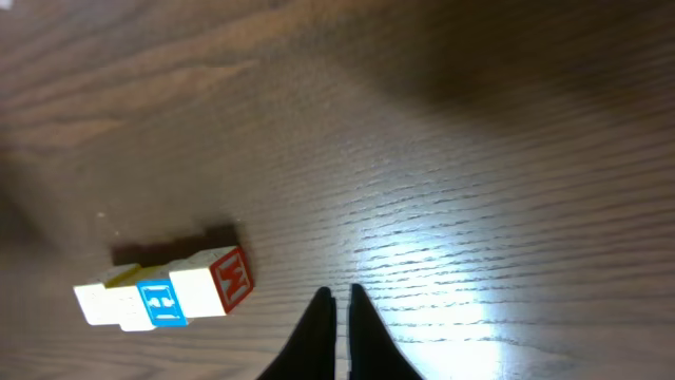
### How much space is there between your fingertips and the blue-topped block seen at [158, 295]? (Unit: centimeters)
About 15.0 centimeters.

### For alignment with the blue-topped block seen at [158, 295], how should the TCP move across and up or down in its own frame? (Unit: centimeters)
Left 10.4 centimeters and down 6.9 centimeters.

